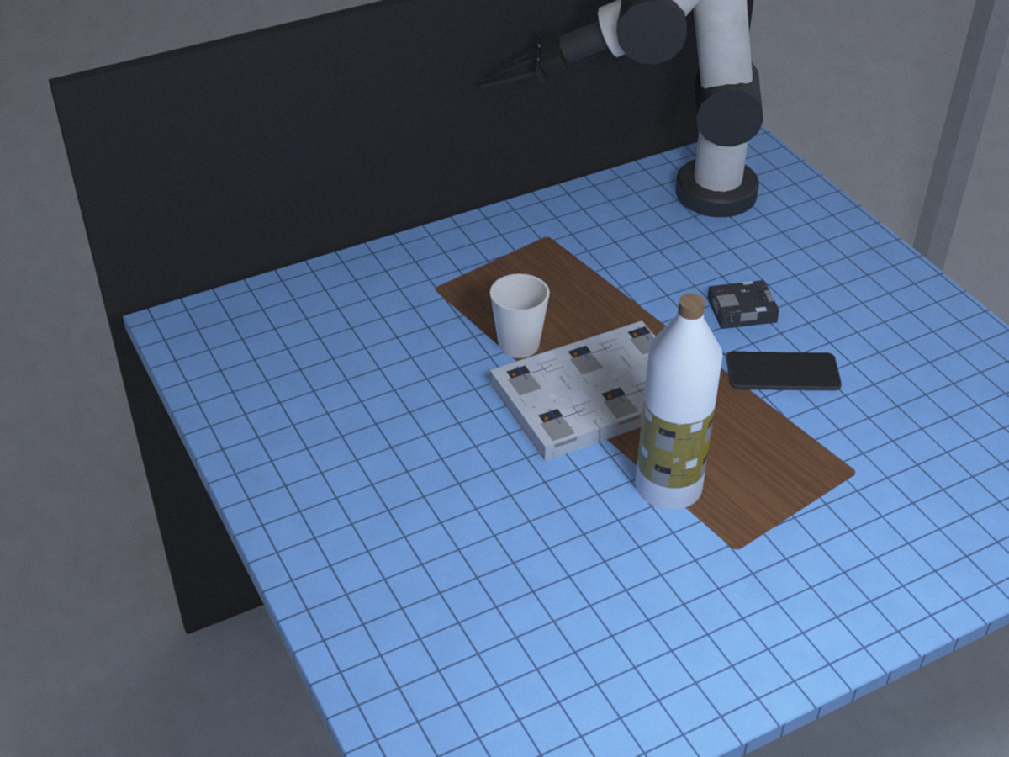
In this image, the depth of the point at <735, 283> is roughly 6.8 feet.
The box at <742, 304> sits 6.7 feet from the camera.
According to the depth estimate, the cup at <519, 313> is 6.3 feet from the camera.
